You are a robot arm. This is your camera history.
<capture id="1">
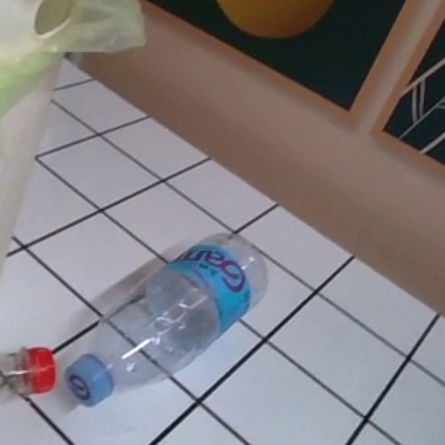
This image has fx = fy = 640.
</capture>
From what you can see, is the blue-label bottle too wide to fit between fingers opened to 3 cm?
Yes.
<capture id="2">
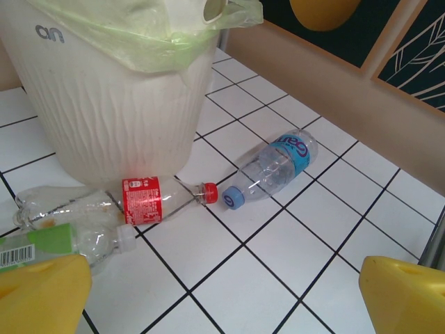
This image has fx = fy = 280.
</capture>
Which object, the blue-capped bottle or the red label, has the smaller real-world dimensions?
The red label.
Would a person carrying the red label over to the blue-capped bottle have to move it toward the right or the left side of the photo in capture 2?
Right.
